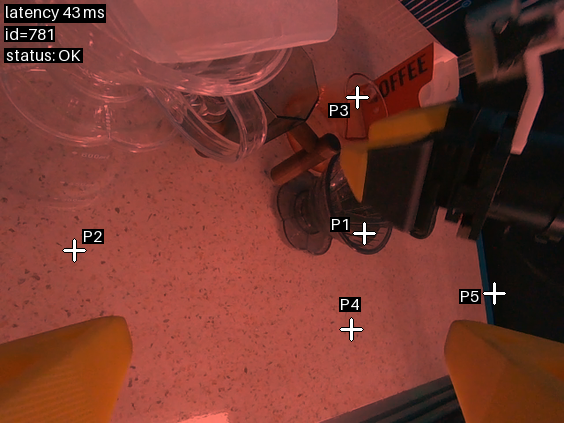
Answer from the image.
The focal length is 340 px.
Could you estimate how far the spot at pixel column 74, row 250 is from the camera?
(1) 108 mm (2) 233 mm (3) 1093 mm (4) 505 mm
2

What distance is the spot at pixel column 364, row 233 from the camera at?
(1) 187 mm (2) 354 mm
2

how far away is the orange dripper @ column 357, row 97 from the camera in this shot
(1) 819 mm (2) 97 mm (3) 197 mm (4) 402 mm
4

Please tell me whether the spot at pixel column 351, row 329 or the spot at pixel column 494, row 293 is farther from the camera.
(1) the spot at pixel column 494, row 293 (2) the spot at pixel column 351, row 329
1

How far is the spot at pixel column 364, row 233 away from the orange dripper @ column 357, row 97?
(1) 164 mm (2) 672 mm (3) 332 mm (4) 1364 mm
1

